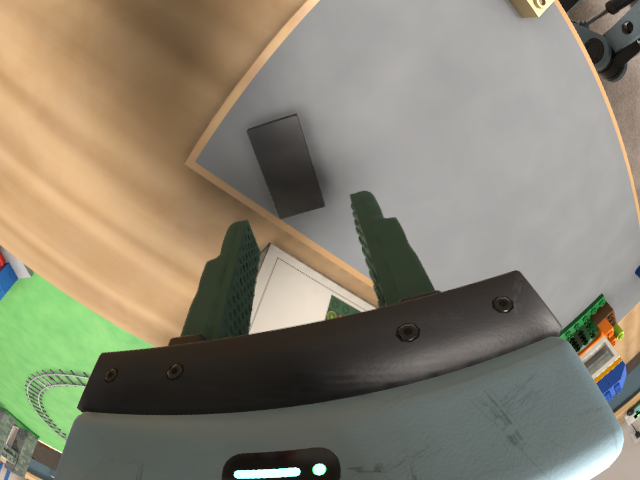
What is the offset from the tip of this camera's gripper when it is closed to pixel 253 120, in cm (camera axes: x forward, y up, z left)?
(3.0, 6.5, 3.2)

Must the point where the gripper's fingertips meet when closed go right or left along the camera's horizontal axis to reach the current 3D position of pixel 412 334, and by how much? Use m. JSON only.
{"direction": "right", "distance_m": 0.026}

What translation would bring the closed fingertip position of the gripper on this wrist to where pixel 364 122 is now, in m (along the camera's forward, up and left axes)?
(0.036, 0.065, -0.036)

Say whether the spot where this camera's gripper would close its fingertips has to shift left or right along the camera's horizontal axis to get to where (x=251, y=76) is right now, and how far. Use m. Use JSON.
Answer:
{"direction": "left", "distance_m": 0.032}

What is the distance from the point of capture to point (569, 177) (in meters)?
0.215

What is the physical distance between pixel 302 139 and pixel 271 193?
0.133ft

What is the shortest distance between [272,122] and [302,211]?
2.45 inches

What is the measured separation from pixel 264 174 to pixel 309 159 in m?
0.030

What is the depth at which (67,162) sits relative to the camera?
0.189 meters

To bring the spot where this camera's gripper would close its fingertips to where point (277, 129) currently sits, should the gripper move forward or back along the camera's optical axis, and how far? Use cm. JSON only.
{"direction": "forward", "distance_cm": 2.9}

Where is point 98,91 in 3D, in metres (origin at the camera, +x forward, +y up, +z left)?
(0.166, 0.102, 0.152)

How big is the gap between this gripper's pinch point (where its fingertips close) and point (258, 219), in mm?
86

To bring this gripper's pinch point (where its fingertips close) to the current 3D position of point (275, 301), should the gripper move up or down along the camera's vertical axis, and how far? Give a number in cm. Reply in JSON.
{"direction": "down", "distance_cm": 5.1}

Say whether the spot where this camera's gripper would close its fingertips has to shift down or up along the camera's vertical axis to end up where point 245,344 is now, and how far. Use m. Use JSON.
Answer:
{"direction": "down", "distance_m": 0.030}

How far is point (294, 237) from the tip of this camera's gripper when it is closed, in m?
0.088

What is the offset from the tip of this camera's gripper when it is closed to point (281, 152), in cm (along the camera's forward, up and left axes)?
(3.7, 4.6, 1.5)

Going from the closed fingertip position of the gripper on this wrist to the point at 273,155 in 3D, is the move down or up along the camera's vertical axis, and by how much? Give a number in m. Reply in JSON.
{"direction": "up", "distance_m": 0.044}

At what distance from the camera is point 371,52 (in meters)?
0.165

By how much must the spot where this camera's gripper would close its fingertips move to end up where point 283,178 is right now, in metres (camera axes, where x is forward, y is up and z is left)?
(0.046, 0.031, 0.015)

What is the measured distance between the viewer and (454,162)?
0.205 m
